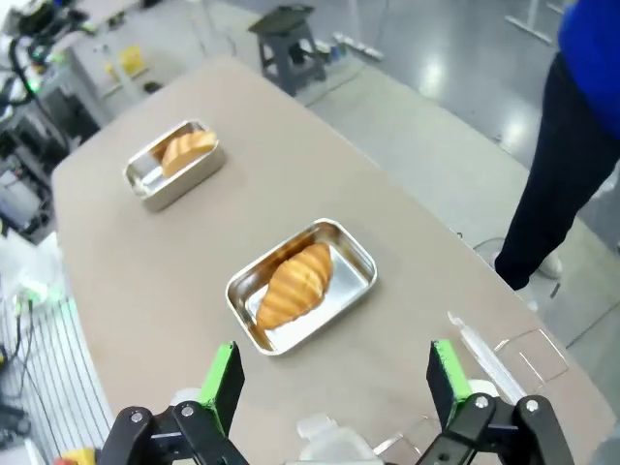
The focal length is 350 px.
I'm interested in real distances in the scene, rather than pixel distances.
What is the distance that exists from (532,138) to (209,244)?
6.312 feet

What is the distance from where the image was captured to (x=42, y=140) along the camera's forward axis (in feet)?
6.360

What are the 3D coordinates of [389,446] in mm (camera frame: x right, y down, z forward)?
(99, 255, 377)

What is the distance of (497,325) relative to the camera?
0.425m

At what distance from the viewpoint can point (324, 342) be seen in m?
0.458

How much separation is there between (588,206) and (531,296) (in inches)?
25.94

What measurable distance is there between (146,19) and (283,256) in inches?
170.51

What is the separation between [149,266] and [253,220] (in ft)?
0.655

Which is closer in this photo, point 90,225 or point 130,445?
point 130,445

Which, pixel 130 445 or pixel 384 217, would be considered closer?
pixel 130 445

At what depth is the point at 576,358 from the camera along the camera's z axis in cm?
109.3

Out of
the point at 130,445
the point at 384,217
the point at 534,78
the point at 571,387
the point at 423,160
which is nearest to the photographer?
the point at 130,445

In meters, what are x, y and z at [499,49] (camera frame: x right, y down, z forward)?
(1.425, -1.440, 2.104)

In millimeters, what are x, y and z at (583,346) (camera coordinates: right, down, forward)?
(1148, 443, 1109)

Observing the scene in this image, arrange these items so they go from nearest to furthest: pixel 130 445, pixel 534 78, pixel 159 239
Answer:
pixel 130 445 < pixel 159 239 < pixel 534 78

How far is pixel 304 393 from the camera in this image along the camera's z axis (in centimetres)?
42.8

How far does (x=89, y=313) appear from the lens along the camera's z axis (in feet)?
1.759

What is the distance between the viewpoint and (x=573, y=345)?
1.124m

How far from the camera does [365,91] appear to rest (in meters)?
2.071

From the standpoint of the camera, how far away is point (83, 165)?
29.27 inches

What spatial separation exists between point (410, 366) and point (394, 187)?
0.285 metres

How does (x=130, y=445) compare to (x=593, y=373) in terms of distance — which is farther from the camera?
(x=593, y=373)

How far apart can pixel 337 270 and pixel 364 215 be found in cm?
10.3
